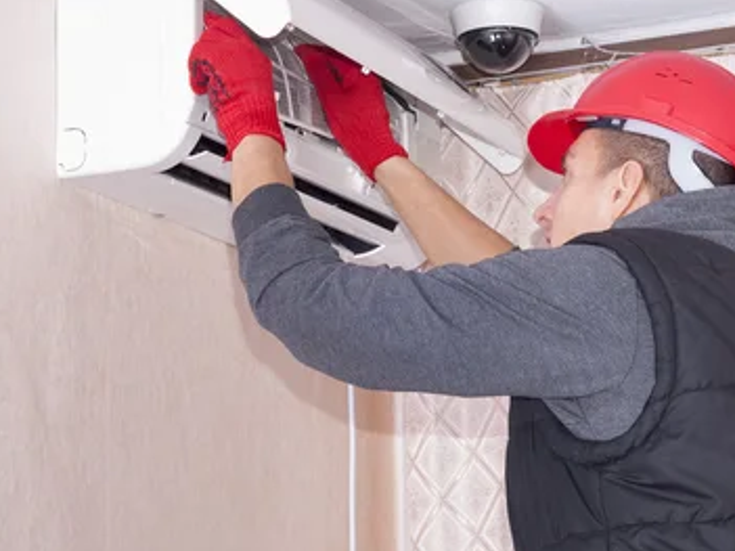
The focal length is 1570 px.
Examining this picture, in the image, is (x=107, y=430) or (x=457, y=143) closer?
(x=107, y=430)

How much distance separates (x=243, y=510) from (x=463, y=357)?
0.92m

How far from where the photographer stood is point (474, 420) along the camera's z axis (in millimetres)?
2646

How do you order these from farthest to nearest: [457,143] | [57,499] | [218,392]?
[457,143] > [218,392] > [57,499]

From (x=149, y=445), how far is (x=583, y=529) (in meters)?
0.75

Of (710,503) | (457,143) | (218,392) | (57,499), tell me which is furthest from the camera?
(457,143)

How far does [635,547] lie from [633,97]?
54cm

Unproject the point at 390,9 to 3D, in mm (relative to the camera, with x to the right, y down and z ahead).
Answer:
(35, -407, 2401)

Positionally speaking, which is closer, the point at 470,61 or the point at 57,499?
the point at 57,499

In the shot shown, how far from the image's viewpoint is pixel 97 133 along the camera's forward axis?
2001 mm

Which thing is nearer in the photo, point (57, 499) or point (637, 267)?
point (637, 267)

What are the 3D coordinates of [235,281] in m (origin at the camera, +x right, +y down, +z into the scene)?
(-0.20, 0.01, 2.36)

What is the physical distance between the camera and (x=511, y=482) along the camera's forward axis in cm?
168

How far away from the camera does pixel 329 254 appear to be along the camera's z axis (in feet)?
5.14

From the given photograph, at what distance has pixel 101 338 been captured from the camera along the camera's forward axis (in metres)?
2.05

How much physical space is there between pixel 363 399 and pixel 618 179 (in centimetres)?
100

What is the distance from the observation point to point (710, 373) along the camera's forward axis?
5.07 ft

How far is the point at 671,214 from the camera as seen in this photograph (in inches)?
66.1

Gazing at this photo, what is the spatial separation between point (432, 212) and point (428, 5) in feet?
1.23

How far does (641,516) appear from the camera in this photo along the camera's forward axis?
5.05ft

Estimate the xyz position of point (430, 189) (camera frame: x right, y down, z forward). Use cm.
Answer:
(9, -12, 219)

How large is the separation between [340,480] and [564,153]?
31.1 inches

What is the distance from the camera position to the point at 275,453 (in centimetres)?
242
